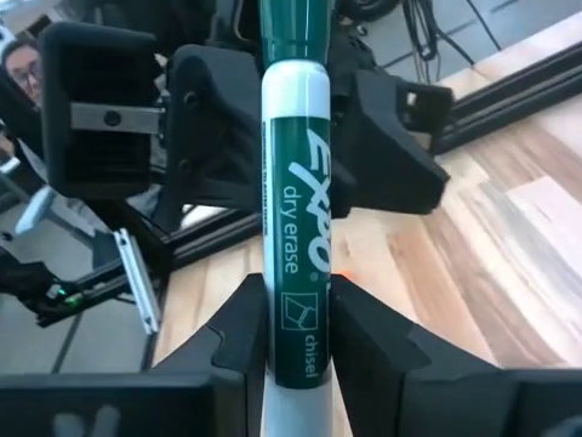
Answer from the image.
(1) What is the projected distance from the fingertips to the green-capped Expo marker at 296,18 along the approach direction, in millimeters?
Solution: 5 millimeters
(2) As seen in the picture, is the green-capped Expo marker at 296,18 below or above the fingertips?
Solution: above
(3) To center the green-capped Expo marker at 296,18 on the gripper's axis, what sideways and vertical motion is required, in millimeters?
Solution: 2 millimeters to the left / 68 millimeters up
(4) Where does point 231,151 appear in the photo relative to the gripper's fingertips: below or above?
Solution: above
